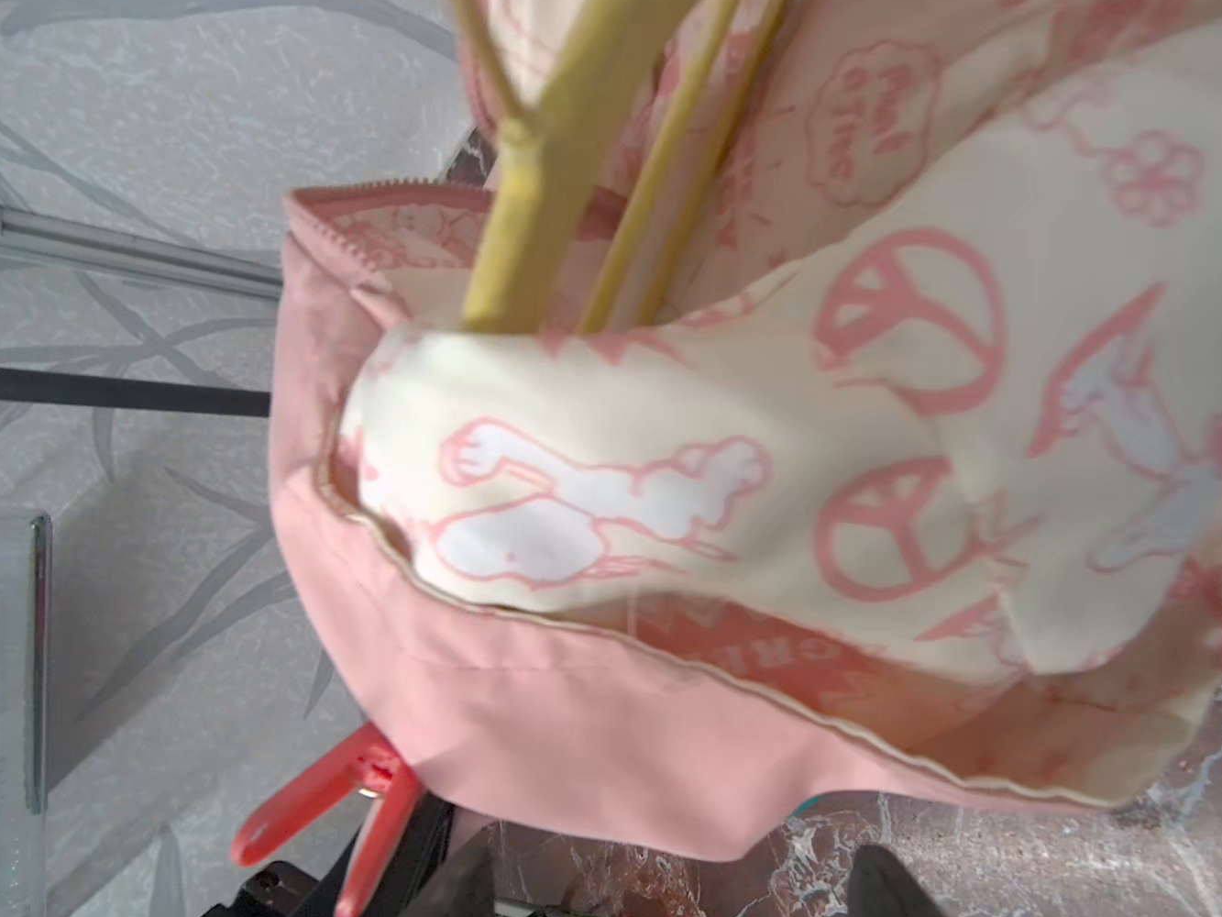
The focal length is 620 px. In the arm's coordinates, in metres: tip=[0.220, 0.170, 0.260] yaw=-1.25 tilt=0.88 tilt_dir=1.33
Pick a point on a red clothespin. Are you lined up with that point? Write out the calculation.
Red clothespin: pixel (358, 765)
Spot straight below the gripper: (858, 761)
Error right in the picture ≈ -0.077 m
Error up in the picture ≈ -0.003 m
Picture right, in the arm's axes = (cos(yaw), sin(yaw)) = (cos(-1.25), sin(-1.25)) = (0.315, -0.949)
Picture up, in the arm's axes = (-sin(yaw), cos(yaw)) = (0.949, 0.315)
Move = error right × picture right + error up × picture up = -0.077 × (0.315, -0.949) + (-0.003) × (0.949, 0.315) = (-0.027, 0.072) m
Target = tip + move = (0.220, 0.170) + (-0.027, 0.072) = (0.193, 0.242) m
Length of the move = √((-0.027)² + 0.072²) = 0.077 m
Lined up (within 0.02 m)? 0.077 ≥ 0.02, so no
